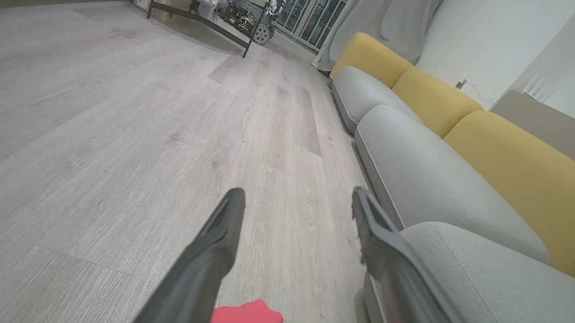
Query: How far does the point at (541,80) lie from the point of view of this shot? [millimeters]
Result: Close to 1858 mm.
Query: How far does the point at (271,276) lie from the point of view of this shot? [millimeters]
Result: Close to 714 mm.
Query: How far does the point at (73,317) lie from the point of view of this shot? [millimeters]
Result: Close to 460 mm.
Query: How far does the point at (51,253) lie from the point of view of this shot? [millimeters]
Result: Close to 523 mm.
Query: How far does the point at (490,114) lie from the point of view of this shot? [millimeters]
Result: Close to 1676 mm.
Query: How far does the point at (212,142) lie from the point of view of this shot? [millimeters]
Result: Close to 1072 mm.
